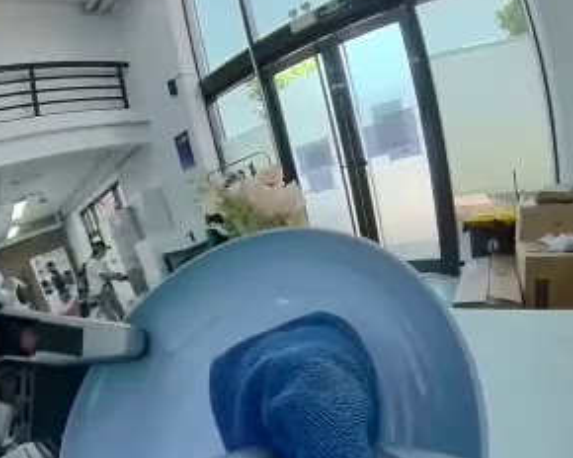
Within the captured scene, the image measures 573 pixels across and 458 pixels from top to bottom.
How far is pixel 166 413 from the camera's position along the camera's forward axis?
0.594 ft

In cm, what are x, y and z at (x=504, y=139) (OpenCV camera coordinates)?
(170.2, -80.3, 204.4)

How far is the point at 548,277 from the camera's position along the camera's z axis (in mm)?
1230

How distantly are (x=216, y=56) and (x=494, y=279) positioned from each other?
12.627ft

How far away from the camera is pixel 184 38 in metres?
3.655

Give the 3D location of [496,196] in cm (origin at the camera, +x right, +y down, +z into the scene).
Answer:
(171.8, -34.1, 215.1)

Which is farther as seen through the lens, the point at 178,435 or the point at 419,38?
the point at 419,38

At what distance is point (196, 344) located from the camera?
7.97 inches

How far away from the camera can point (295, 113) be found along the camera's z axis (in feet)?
10.403

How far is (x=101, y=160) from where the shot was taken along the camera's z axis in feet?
15.969

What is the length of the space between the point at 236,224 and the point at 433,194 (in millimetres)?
2444

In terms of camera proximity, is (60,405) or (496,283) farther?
(496,283)

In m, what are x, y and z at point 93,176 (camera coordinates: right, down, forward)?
(-3.562, -1.075, 5.287)

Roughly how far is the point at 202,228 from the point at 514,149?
11.447 ft

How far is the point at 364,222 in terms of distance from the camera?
115.11 inches

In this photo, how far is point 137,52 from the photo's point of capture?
400.7 centimetres

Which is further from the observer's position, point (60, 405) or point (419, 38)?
point (419, 38)

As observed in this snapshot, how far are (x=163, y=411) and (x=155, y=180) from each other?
15.174ft

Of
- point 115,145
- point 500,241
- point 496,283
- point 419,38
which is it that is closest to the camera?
point 496,283

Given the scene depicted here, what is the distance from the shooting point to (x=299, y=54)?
2960 millimetres

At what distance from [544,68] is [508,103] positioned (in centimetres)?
39.4

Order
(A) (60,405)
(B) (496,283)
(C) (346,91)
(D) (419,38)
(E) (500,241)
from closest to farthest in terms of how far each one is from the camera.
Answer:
(A) (60,405)
(B) (496,283)
(E) (500,241)
(D) (419,38)
(C) (346,91)

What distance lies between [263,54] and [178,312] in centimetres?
350.8
